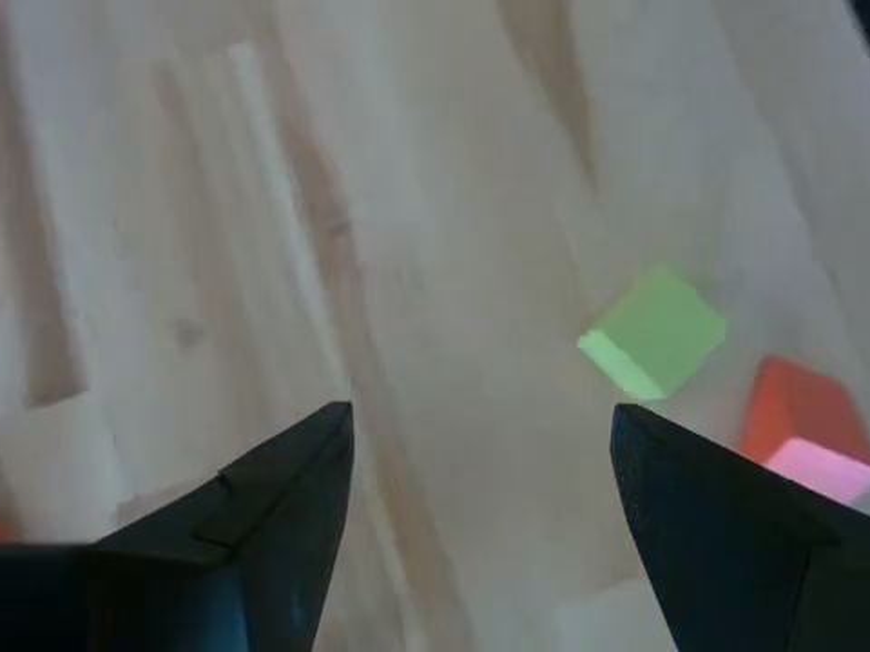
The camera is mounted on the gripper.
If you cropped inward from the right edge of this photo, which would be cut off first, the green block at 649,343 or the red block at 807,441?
the red block

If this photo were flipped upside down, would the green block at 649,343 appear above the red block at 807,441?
no

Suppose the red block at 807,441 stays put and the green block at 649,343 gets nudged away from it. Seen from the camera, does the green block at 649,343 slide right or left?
left

